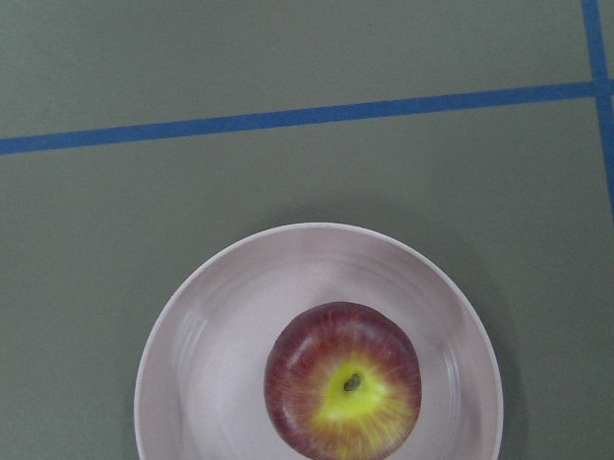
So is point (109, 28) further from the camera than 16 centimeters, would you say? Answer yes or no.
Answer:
yes
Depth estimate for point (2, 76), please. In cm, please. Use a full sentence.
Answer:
The photo places point (2, 76) at a depth of 29.7 centimeters.
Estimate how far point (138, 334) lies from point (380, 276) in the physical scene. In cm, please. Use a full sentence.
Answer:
From point (380, 276) to point (138, 334) it is 15.3 centimeters.
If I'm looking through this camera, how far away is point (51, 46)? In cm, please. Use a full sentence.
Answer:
In camera coordinates, point (51, 46) has a depth of 29.8 centimeters.
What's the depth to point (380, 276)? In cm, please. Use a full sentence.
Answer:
The range from the camera to point (380, 276) is 27.1 centimeters.
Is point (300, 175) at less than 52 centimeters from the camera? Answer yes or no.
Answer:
yes
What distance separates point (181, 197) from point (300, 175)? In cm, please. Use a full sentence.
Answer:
The distance from point (181, 197) to point (300, 175) is 7.6 centimeters.
